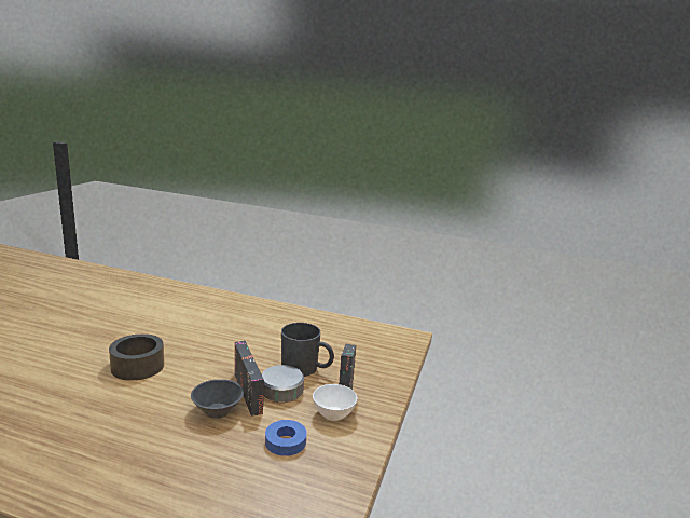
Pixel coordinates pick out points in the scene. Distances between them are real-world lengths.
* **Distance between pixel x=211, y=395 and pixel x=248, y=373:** 9.0 centimetres
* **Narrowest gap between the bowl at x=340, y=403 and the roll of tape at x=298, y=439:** 4.3 centimetres
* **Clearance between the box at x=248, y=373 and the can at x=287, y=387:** 1.0 centimetres
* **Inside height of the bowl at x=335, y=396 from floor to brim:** 3.6 centimetres
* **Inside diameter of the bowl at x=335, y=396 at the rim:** 7.8 centimetres
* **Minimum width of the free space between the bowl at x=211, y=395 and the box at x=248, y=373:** 0.7 centimetres
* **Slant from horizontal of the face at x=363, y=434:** 0 degrees
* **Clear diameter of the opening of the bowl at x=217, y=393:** 8.5 centimetres
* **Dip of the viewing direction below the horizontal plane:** 19 degrees
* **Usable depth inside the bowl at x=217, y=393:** 3.5 centimetres
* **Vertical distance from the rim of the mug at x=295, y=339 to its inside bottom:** 8.2 centimetres
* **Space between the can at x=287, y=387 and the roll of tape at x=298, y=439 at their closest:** 7.2 centimetres
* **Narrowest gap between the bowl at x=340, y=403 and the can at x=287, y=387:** 3.9 centimetres
